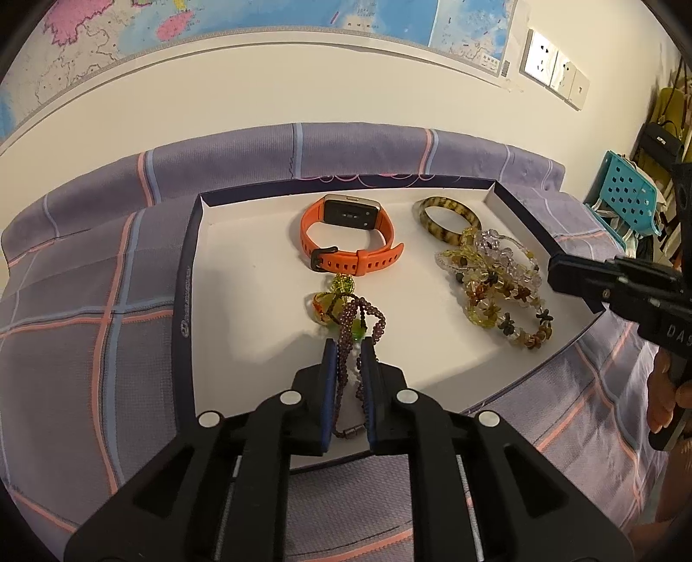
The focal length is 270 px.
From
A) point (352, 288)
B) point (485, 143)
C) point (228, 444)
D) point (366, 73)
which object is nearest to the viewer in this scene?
point (228, 444)

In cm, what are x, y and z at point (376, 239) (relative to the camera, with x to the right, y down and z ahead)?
(2.1, -3.0, 19.8)

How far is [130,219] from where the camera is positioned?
0.571 feet

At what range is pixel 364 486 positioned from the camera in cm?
9.5

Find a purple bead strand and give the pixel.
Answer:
(345, 334)

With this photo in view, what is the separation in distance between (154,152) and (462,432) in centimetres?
32.0

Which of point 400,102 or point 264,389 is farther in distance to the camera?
point 400,102

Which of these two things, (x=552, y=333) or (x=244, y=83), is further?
(x=244, y=83)

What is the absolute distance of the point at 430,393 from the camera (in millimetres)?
129

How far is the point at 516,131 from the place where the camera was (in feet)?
1.104

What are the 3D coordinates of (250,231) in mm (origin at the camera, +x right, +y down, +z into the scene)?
(-73, -35, 187)

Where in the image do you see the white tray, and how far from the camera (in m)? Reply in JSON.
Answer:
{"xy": [242, 277], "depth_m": 0.161}

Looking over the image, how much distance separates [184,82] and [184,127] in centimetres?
5.0

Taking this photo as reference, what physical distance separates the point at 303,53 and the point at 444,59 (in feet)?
0.564

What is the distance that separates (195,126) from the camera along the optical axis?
20.9 centimetres

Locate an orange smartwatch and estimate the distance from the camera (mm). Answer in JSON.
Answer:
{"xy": [350, 240], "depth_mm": 194}

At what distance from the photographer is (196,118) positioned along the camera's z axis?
0.204 metres

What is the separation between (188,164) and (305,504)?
28.8 cm

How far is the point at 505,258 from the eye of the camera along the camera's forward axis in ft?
0.592

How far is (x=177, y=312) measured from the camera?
0.110 meters
